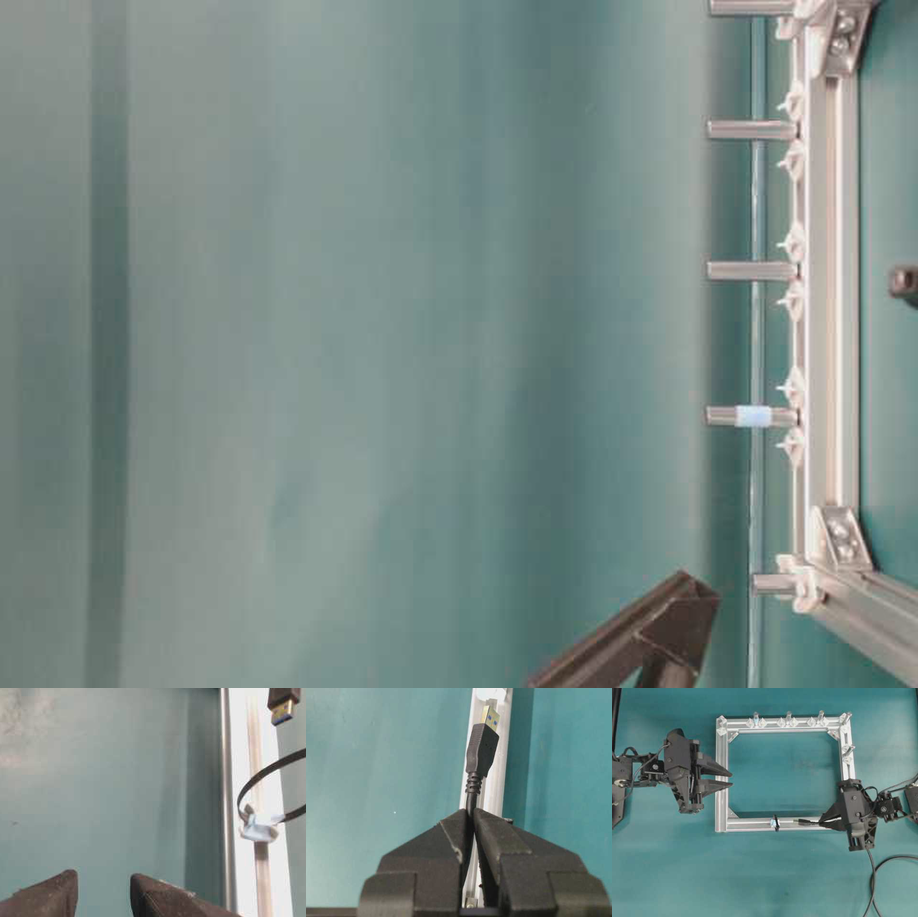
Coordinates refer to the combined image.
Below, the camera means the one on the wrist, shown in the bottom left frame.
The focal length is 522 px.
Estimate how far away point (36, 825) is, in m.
0.33
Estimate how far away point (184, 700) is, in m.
0.38
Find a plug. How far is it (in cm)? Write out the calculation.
Position in the image: (282, 690)
Edge pixels: (268, 695), (299, 700)
Apparent span = √((299 - 268)² + (700 - 695)²) = 31 px
Actual span ≈ 1.5 cm
Depth = focal length · actual span / apparent span = 522 · 1.5 / 31 = 25.3 cm
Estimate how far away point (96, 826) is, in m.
0.33
